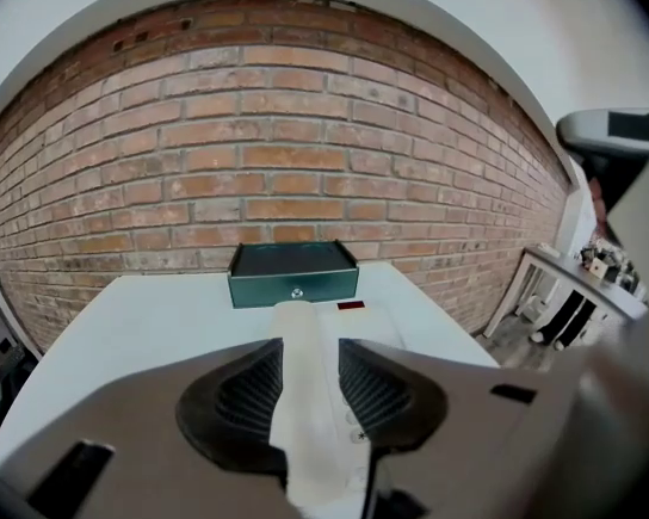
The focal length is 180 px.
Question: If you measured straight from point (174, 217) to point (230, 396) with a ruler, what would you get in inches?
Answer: 17.5 inches

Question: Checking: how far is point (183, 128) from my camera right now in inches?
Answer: 10.3 inches

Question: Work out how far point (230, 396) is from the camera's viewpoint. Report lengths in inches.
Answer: 2.2 inches

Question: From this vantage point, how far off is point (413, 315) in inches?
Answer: 13.5 inches

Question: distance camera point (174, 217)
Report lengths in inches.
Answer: 13.2 inches

